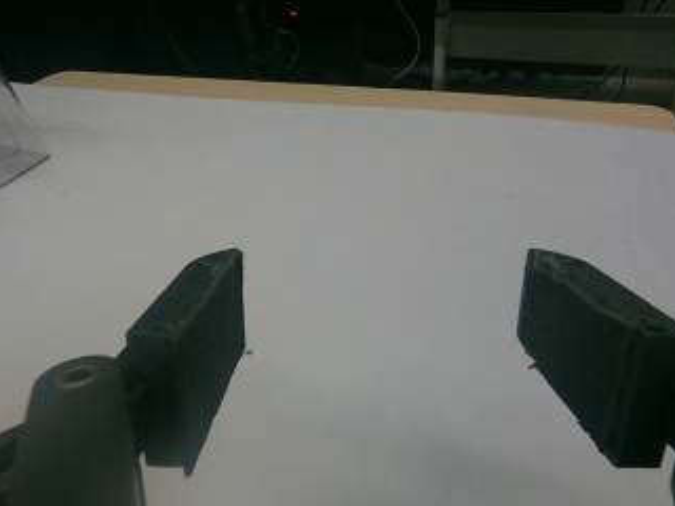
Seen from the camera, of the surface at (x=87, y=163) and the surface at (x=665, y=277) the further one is the surface at (x=87, y=163).
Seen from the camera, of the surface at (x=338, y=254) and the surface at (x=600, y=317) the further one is the surface at (x=338, y=254).
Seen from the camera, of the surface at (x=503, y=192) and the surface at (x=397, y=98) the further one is the surface at (x=397, y=98).
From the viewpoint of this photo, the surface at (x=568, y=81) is 1.796 m away.
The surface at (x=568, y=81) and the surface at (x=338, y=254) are 1.891 m apart.
